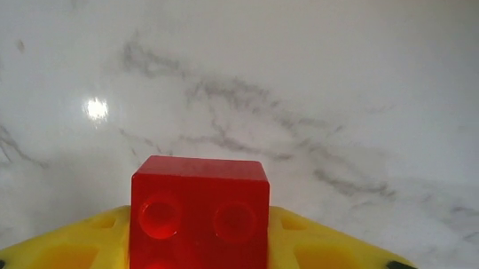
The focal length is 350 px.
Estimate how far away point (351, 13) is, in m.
0.14
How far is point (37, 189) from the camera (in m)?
0.17
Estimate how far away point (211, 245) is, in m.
0.08
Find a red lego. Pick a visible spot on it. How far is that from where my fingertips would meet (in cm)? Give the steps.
Where the fingertips would meet: pixel (197, 227), depth ≈ 9.3 cm
Red lego: pixel (200, 209), depth ≈ 7.8 cm
Forward = object depth - fingertip depth = 7.8 - 9.3 = -1.5 cm
Right of the fingertips ≈ 0.1 cm
Down from the fingertips ≈ -1.0 cm
Straight-line distance = sqrt(forward^2 + right^2 + down^2) = sqrt((-1.5)^2 + 0.1^2 + (-1.0)^2) = 1.8 cm
